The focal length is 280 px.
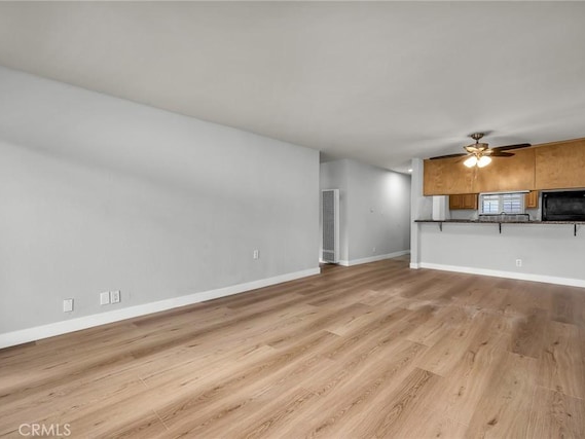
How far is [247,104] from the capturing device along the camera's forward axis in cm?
329

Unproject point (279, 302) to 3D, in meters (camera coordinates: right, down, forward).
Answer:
(-0.19, 1.14, 3.83)

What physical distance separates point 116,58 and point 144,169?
1268 mm

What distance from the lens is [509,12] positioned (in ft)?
6.01

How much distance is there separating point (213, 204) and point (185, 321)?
1595mm

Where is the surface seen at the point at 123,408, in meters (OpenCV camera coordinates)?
(-1.05, 1.17, 1.71)

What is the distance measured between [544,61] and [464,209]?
17.7 feet

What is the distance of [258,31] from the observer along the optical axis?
6.55ft

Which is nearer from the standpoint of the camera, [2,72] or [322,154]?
[2,72]

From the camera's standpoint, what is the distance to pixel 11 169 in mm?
2487

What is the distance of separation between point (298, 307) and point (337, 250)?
324cm

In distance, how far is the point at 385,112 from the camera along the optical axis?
3.55 metres

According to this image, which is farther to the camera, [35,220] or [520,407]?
[35,220]

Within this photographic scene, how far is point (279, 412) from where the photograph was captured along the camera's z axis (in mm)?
1699

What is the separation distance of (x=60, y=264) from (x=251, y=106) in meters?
2.63

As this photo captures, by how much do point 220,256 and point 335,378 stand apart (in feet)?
8.19

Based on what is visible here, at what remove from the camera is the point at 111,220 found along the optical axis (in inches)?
120

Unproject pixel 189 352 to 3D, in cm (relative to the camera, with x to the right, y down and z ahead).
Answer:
(-91, 117, 245)

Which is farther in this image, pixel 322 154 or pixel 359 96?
pixel 322 154

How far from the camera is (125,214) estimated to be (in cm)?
315

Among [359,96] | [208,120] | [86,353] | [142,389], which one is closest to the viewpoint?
[142,389]

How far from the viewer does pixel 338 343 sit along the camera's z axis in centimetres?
261

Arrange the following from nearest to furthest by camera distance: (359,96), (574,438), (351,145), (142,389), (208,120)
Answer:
(574,438) → (142,389) → (359,96) → (208,120) → (351,145)
